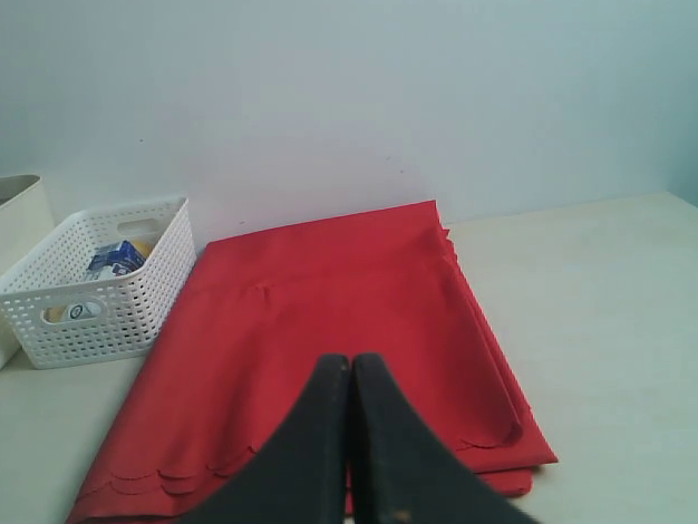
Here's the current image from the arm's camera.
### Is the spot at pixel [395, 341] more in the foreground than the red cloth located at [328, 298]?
Yes.

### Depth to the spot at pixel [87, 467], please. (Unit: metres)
0.418 metres.

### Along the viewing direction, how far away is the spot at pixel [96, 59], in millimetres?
594 millimetres.

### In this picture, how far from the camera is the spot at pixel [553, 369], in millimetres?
442 millimetres.

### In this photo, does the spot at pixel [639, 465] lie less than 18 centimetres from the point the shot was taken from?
No.

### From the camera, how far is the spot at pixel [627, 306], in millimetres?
506 millimetres.

